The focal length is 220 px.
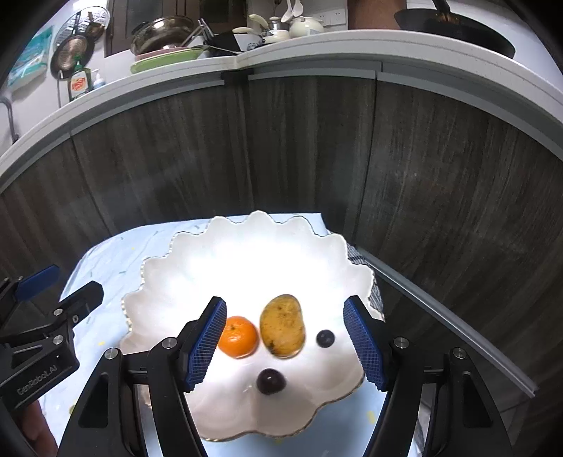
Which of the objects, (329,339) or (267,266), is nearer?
(329,339)

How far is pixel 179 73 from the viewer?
329 mm

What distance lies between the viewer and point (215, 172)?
561mm

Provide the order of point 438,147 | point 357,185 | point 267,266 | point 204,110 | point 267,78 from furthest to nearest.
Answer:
point 204,110 → point 267,78 → point 357,185 → point 267,266 → point 438,147

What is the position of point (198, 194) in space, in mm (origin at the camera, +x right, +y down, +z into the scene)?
(-240, -132, 561)

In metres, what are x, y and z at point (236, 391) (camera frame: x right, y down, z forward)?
(-0.051, 0.156, 0.184)

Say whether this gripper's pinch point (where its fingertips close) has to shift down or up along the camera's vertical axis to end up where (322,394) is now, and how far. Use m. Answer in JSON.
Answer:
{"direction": "down", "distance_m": 0.096}

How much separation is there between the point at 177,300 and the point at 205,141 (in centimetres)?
41.4

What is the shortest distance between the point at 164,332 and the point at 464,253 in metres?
0.42

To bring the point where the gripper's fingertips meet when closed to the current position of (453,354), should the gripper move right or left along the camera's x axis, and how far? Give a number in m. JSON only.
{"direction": "right", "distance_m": 0.067}

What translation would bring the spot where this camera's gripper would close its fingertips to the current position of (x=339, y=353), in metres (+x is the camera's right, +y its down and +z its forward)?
(0.055, 0.078, 0.068)

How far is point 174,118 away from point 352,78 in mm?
398

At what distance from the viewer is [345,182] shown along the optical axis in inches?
14.51

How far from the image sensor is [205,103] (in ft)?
1.41

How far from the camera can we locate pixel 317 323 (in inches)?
9.59

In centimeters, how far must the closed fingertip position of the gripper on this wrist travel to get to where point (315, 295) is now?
14.8

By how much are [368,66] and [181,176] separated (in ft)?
1.60

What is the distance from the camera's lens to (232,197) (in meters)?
0.64

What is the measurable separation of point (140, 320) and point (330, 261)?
0.24 metres

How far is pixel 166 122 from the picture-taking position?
39.7 centimetres

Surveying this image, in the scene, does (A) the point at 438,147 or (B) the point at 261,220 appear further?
(B) the point at 261,220

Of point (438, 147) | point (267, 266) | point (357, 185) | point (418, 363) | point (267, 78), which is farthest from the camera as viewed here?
point (267, 78)

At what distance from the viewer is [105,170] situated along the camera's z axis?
35.0 cm

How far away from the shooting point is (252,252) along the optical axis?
1.029 feet

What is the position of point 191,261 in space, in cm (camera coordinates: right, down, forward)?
(-13.4, 2.8, 29.1)

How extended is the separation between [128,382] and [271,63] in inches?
20.08

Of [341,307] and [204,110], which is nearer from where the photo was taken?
[341,307]
